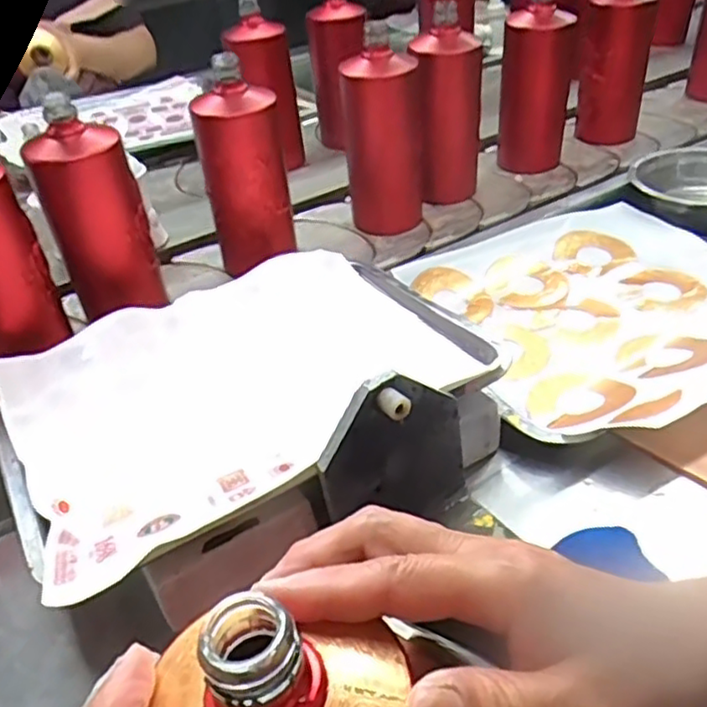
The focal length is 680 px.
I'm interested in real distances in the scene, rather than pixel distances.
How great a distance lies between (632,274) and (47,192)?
564 mm

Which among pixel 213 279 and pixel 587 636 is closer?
pixel 587 636

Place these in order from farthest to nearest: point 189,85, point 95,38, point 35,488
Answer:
point 95,38
point 189,85
point 35,488

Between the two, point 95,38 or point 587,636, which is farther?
point 95,38

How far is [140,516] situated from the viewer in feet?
1.401

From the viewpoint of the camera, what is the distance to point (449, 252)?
717mm

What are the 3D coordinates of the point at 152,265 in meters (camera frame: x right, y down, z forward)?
(-0.196, -0.085, 0.669)

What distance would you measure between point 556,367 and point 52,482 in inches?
15.47

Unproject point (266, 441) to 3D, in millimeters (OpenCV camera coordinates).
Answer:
(-60, 61, 469)

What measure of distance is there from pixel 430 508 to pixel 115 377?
0.277 meters

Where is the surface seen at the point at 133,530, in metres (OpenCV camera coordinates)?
(-0.134, 0.108, 0.412)

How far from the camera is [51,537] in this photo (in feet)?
1.328

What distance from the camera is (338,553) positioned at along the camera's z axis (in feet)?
0.766

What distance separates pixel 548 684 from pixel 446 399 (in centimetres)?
24.4

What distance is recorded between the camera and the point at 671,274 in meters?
0.674

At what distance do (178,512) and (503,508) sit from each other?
0.745ft

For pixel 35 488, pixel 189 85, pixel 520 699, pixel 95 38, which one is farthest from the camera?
pixel 95 38

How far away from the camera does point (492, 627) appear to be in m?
0.203

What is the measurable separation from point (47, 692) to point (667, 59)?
1353 millimetres

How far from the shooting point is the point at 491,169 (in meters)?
0.929

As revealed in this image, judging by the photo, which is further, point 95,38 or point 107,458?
point 95,38

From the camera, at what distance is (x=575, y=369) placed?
56.0 centimetres

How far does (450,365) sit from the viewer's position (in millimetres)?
543
